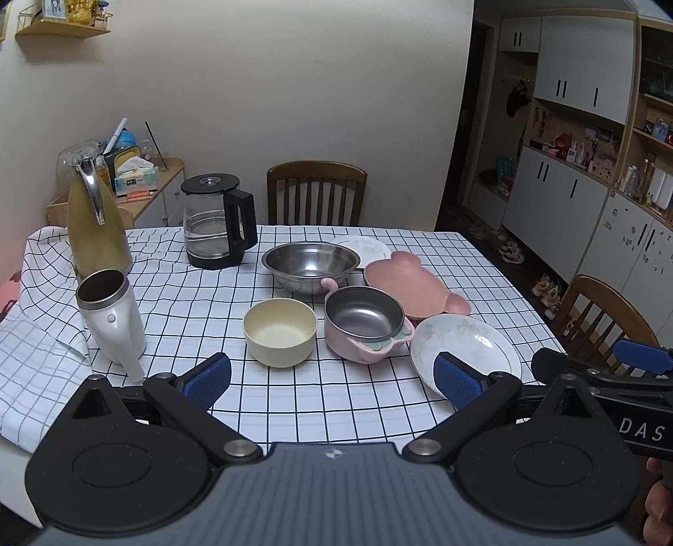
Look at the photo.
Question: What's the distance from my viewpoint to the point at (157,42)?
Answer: Depth: 85.9 cm.

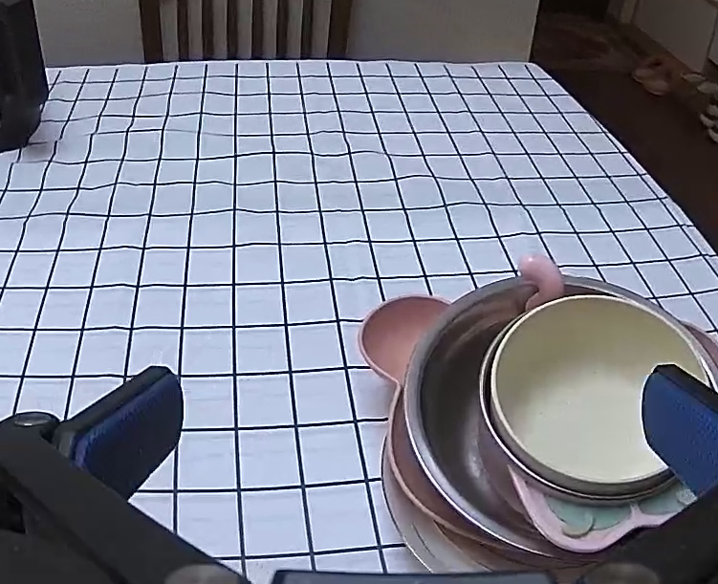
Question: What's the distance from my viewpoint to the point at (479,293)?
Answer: Depth: 42.0 cm.

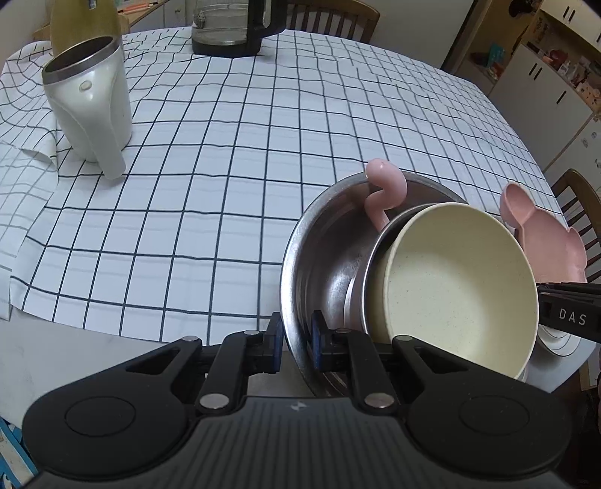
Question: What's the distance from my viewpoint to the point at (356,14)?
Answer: Depth: 85.7 cm.

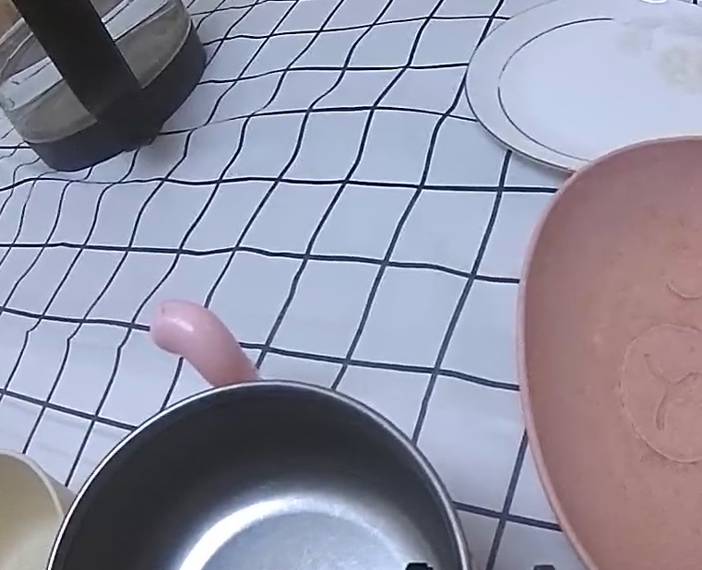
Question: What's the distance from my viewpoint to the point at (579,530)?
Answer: Depth: 17.2 cm.

